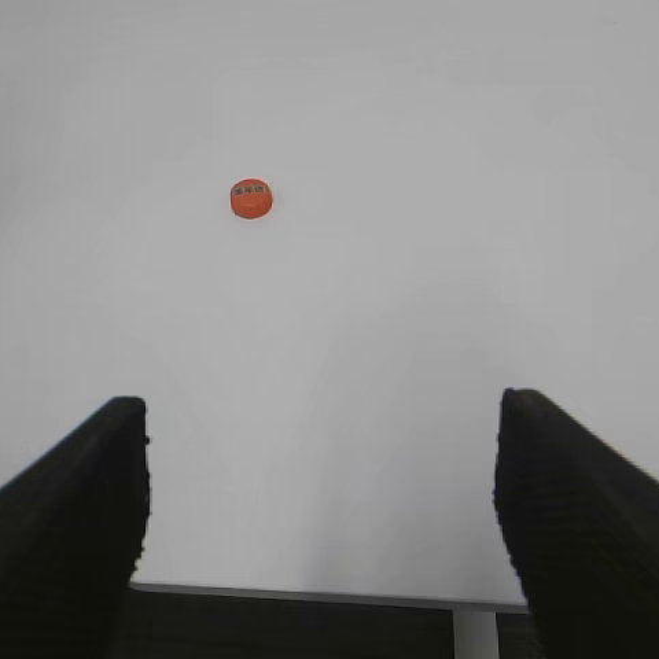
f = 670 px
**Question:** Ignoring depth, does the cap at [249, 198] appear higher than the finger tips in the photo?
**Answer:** Yes.

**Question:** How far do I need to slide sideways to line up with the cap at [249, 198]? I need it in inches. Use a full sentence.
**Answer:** The lateral move that lines the hand up with the cap at [249, 198] is 1.9 inches to the left.

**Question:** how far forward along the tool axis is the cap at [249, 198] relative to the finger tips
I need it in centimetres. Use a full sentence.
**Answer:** Along the gripper's pointing direction, the cap at [249, 198] lies ahead of the fingertips by 36.8 centimetres.

